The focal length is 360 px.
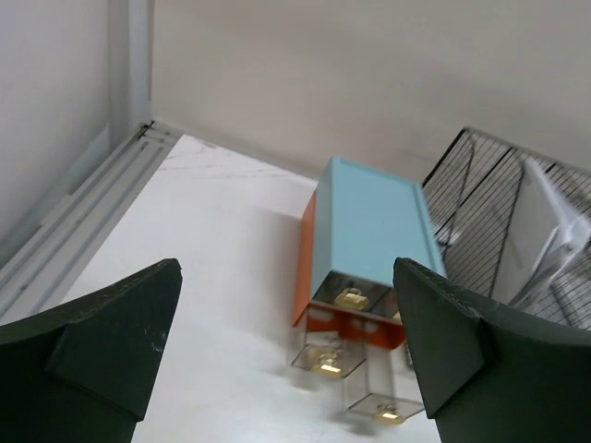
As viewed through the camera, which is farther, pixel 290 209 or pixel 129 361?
pixel 290 209

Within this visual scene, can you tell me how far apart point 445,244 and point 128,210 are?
604 millimetres

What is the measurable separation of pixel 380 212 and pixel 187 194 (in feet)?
1.08

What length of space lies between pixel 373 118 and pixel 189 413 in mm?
561

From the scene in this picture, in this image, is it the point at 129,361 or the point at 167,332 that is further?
the point at 167,332

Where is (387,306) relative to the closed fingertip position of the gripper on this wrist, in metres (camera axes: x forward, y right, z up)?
(0.306, 0.118, -0.085)

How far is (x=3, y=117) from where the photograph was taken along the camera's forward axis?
1.481 feet

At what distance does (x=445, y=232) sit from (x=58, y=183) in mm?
747

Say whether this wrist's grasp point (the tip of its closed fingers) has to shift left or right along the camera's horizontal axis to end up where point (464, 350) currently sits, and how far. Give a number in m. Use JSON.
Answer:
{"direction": "right", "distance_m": 0.045}

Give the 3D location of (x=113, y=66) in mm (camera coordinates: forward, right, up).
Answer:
(704, -364, 314)

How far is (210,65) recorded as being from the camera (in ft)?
2.15

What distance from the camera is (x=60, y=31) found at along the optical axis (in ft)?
1.69

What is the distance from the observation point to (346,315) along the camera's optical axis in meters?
0.52

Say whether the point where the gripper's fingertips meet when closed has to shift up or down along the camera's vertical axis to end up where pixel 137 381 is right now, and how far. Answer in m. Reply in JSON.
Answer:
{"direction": "down", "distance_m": 0.031}

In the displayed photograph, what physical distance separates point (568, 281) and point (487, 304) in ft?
3.04

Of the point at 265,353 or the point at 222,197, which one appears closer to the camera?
the point at 265,353

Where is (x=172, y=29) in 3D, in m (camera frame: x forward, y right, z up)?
(0.621, -0.219, 0.341)

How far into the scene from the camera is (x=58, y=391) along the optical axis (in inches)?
2.92

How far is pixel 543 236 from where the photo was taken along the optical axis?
46.1 centimetres

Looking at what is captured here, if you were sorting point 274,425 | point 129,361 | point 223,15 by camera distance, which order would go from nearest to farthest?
1. point 129,361
2. point 274,425
3. point 223,15

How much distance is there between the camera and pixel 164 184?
0.62 metres

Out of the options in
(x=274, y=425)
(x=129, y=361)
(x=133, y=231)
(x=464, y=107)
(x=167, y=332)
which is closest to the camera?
(x=129, y=361)

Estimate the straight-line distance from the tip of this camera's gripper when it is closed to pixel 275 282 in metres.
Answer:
0.41

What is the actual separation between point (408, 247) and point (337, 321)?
14.2 centimetres

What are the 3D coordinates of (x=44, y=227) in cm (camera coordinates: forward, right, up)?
(51.6, -36.6, -0.1)

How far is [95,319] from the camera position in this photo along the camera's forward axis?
87 mm

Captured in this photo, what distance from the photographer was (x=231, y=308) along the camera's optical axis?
0.50 meters
